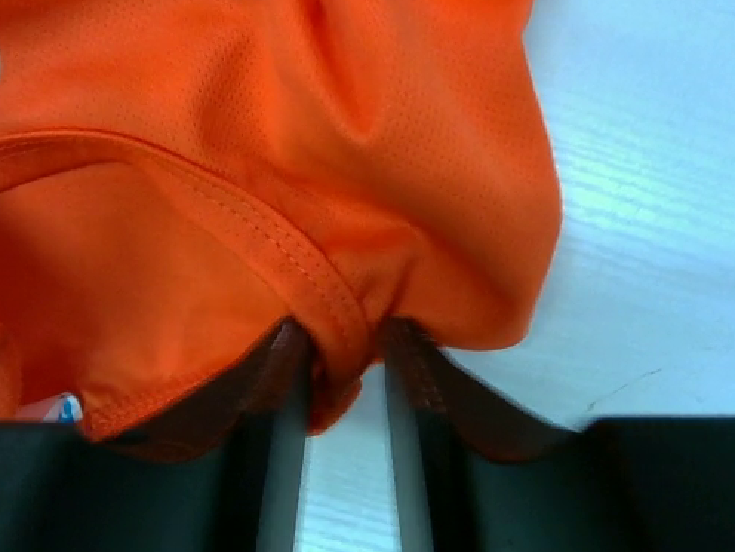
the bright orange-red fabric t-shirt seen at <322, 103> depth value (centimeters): 11.9
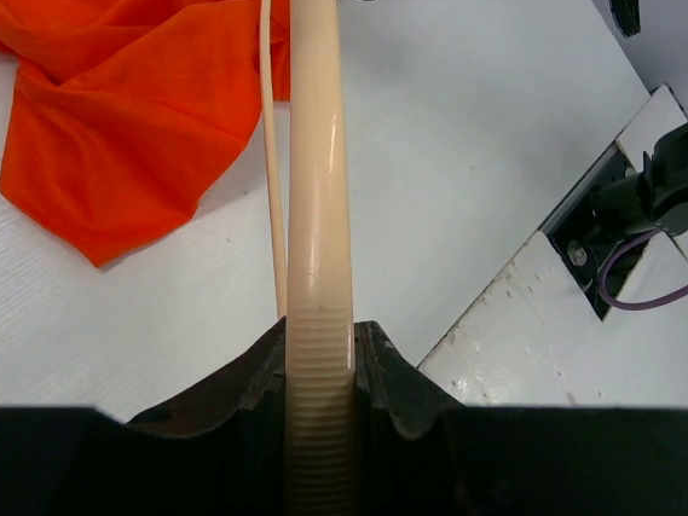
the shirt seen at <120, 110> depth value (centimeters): 27.6
